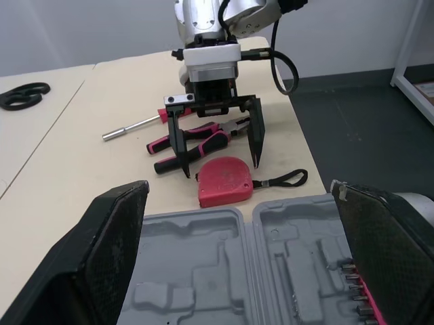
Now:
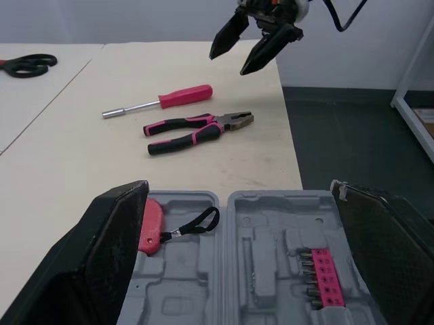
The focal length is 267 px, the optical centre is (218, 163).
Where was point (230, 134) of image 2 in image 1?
[238, 140]
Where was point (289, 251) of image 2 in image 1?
[329, 264]
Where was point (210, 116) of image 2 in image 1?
[214, 124]
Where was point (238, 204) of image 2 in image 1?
[264, 217]
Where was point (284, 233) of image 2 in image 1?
[319, 244]
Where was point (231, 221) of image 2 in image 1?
[259, 237]
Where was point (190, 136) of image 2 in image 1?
[197, 148]
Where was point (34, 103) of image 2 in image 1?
[32, 134]
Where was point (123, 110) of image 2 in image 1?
[124, 129]
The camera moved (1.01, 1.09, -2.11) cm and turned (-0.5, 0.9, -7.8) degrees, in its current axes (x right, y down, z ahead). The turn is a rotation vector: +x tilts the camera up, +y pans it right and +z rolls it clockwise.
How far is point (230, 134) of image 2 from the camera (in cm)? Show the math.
In image 1: (238, 140)
Lens distortion: small
Without the rotation = (238, 140) rotated by (0.5, -0.9, 7.8) degrees = (237, 140)
Shift in x = 237 - 230 = 7 px, too small to triangulate
Depth by eye ≈ 37.1 cm
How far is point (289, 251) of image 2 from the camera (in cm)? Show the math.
In image 1: (329, 264)
Lens distortion: small
Without the rotation = (329, 264) rotated by (0.5, -0.9, 7.8) degrees = (309, 274)
Shift in y = 274 - 251 = 23 px
Pixels from centre = 274 - 163 = 111 px
Depth = (focal length × move down - pixels from centre × move ahead) / shift = (267 × 1.09 - 111 × (-2.11)) / 23 = (291.03 - (-234.21)) / 23 = 525.24 / 23 = 22.8 cm
